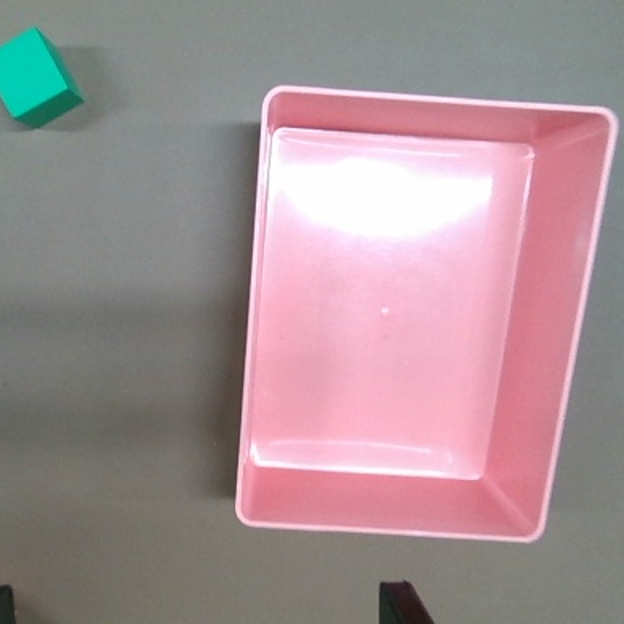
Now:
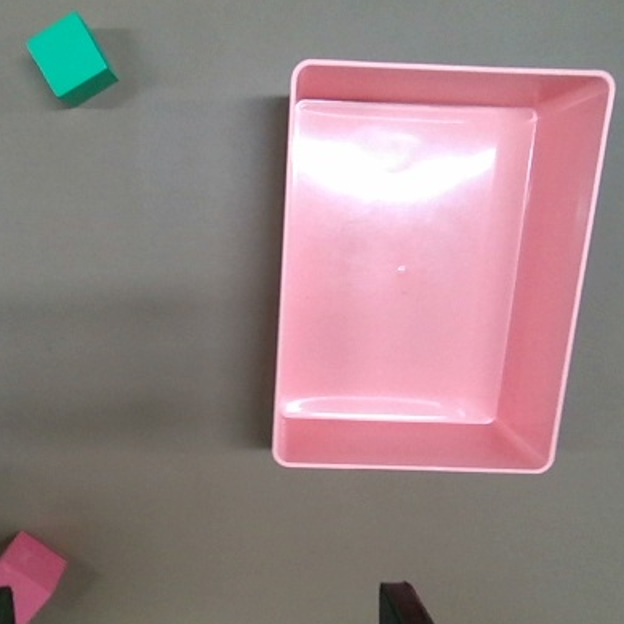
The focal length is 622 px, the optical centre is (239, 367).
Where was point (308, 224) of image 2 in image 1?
[284, 260]
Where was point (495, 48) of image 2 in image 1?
[489, 79]
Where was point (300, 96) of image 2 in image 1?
[275, 124]
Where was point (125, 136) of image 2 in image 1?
[90, 161]
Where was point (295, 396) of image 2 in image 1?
[263, 444]
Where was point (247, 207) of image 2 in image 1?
[219, 239]
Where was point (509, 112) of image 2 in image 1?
[504, 148]
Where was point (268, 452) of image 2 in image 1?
[231, 507]
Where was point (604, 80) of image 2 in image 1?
[605, 118]
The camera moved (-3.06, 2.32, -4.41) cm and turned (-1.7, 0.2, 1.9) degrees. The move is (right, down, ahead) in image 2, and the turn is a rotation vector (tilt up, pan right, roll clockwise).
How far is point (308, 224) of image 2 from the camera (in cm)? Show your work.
In image 1: (284, 260)
Lens distortion: small
Without the rotation = (284, 260) rotated by (1.7, -0.2, -1.9) degrees = (278, 240)
Disparity in x = 278 - 308 = -30 px
Pixels from centre = 278 - 239 = 39 px
Depth = (focal length * move right - pixels from centre * move ahead) / disparity = (622 * (-3.06) - 39 * (-4.41)) / (-30) = (-1903.32 - (-171.99)) / (-30) = -1731.33 / (-30) = 57.7 cm
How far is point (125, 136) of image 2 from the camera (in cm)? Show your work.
In image 1: (90, 161)
Lens distortion: small
Without the rotation = (90, 161) rotated by (1.7, -0.2, -1.9) degrees = (79, 145)
Disparity in x = 79 - 125 = -46 px
Pixels from centre = 79 - 239 = -160 px
Depth = (focal length * move right - pixels from centre * move ahead) / disparity = (622 * (-3.06) - (-160) * (-4.41)) / (-46) = (-1903.32 - 705.6) / (-46) = -2608.92 / (-46) = 56.7 cm
